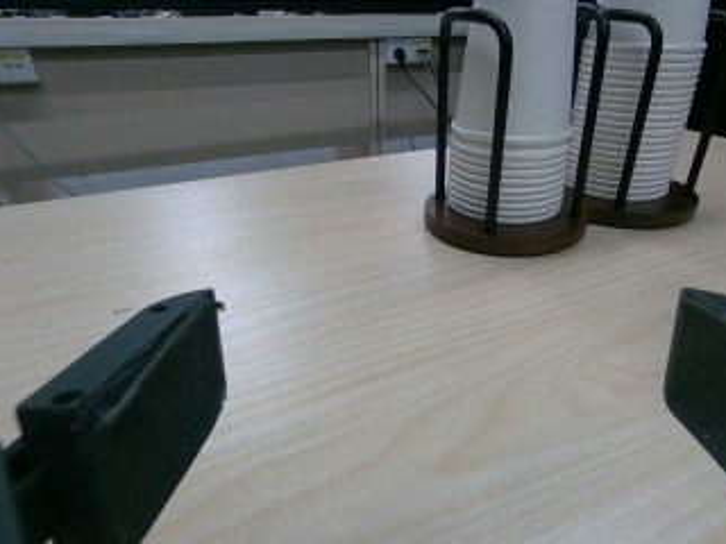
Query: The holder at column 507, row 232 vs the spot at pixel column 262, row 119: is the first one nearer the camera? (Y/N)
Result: Y.
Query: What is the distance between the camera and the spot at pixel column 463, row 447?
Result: The spot at pixel column 463, row 447 sits about 163 mm away.
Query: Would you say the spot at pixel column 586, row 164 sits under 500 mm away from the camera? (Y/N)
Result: Y.
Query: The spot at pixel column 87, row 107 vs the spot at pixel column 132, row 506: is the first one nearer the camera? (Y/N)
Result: N.
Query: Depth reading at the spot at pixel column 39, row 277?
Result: It's 285 mm away.
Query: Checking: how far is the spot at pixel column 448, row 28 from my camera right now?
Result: Roughly 279 mm.
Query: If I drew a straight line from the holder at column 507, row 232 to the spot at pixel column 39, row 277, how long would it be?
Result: Approximately 265 mm.
